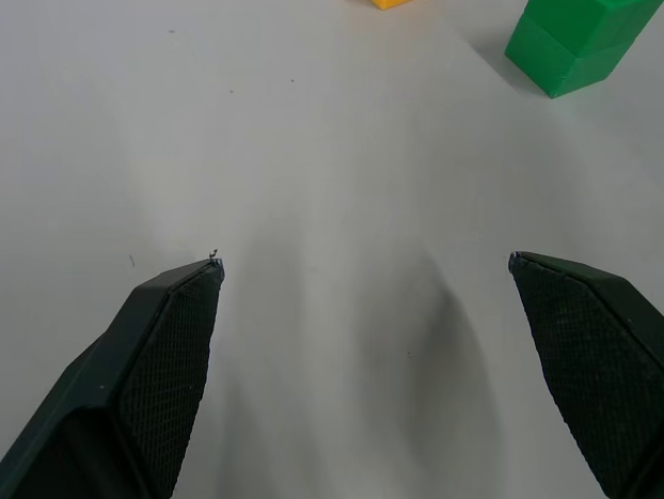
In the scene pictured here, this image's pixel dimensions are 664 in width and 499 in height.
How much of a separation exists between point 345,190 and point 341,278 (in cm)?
3.3

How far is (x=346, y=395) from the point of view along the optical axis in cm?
11.0

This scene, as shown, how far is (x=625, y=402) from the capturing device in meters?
0.06

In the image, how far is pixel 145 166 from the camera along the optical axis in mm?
145

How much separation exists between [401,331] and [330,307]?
0.02m

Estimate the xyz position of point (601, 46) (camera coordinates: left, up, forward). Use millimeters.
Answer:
(-99, 75, 153)

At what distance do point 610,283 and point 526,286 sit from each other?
0.02 meters

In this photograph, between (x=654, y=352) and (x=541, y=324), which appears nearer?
(x=654, y=352)

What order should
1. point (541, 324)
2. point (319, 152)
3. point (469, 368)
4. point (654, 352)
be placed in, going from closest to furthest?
point (654, 352) < point (541, 324) < point (469, 368) < point (319, 152)

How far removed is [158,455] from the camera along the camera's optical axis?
0.212 feet

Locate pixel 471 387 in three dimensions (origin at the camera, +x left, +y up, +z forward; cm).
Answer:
(-3.7, -3.6, 11.1)

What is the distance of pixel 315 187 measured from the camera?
0.470 ft

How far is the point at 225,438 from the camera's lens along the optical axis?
10.3 centimetres

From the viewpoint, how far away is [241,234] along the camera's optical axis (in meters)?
0.13

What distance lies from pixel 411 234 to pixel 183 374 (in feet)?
0.28

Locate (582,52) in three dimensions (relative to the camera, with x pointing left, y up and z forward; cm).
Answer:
(-9.1, 7.2, 15.1)

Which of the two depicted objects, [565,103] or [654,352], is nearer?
[654,352]

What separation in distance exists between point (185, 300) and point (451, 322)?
0.08 metres

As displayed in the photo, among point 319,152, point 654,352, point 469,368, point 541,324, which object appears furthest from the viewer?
point 319,152

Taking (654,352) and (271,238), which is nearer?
(654,352)

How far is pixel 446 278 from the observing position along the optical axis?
0.417 feet

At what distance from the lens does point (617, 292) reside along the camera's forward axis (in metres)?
0.07

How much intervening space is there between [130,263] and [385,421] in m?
0.09
